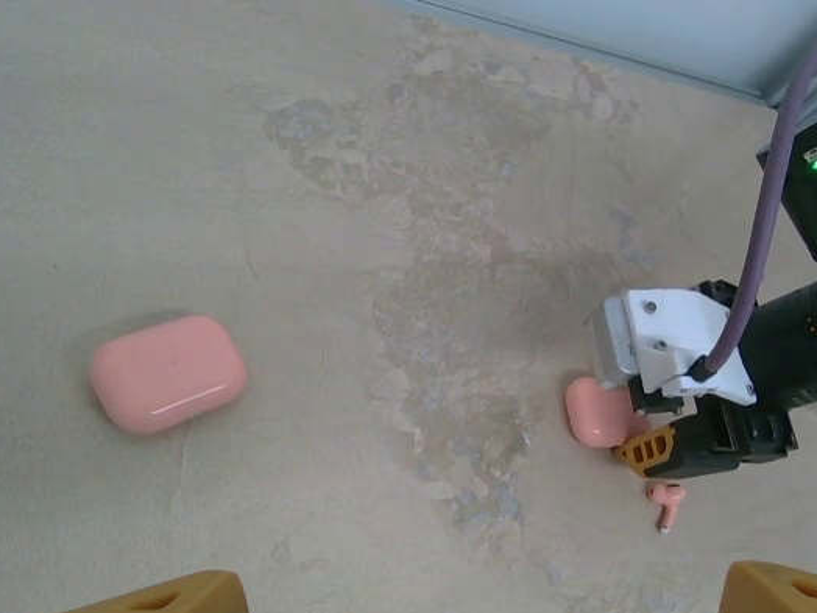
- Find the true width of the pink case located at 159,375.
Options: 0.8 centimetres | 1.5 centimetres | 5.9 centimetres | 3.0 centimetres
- 5.9 centimetres
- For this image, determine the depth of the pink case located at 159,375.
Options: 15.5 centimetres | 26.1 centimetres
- 26.1 centimetres
